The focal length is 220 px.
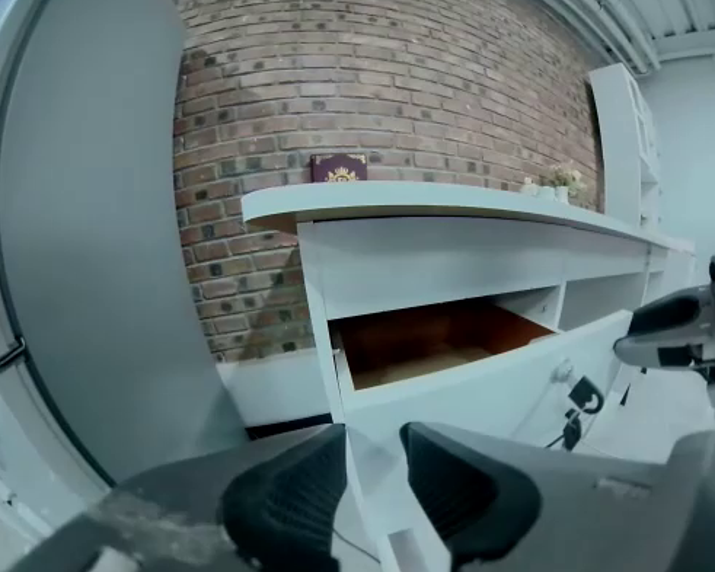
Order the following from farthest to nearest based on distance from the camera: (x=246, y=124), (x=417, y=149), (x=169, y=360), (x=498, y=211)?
(x=417, y=149), (x=246, y=124), (x=169, y=360), (x=498, y=211)

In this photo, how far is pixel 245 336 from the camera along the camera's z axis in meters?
0.691

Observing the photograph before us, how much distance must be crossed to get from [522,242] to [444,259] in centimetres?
9.8

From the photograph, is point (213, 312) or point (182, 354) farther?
point (213, 312)

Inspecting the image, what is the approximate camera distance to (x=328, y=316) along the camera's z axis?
0.176 m

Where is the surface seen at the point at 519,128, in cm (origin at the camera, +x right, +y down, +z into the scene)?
(69.2, -72.3, 73.7)

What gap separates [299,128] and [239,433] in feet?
3.322

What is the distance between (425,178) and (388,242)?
0.672m

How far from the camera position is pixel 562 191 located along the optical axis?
0.718m

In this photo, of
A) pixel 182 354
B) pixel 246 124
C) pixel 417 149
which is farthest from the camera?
pixel 417 149

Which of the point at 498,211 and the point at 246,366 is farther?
the point at 246,366

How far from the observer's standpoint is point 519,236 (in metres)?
0.192

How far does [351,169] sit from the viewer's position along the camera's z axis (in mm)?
613

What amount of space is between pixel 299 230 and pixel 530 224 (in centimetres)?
22.6

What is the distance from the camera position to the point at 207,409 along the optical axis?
484 millimetres

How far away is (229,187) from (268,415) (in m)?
0.779

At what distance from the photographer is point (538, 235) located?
0.646ft

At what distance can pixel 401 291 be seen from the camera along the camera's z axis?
0.597ft

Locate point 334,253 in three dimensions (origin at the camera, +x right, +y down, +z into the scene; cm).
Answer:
(-1.7, -2.4, 16.5)

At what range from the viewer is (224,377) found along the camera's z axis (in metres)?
0.663

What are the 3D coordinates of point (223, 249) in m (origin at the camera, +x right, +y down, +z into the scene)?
(-0.410, -0.119, 0.628)

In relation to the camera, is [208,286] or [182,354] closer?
[182,354]

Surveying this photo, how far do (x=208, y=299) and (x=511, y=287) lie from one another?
2.560 feet
